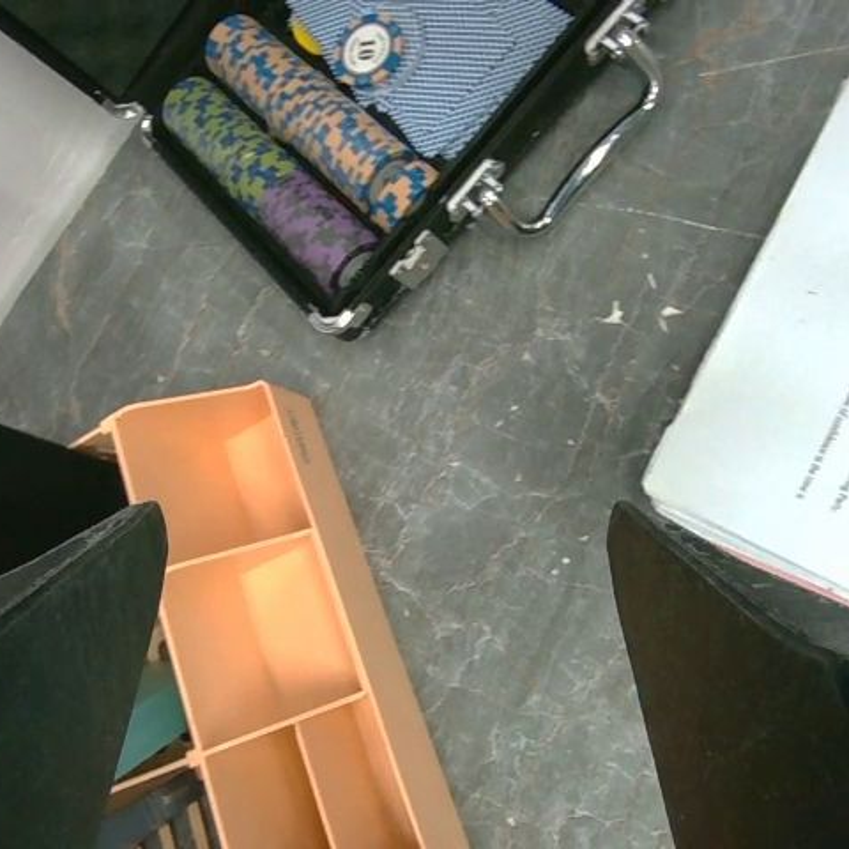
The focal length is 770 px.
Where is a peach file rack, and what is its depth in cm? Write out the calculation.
Location: (313, 756)
Edges: (176, 670), (379, 597)
Size in pixels = √((379 - 176)² + (670 - 597)²) = 216 px
Real size ≈ 10.2 cm
Depth = focal length × real size / size in pixels = 770 × 10.2 / 216 = 36.4 cm
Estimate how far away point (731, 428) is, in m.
0.319
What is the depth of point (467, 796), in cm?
35.9
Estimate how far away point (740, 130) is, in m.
0.351
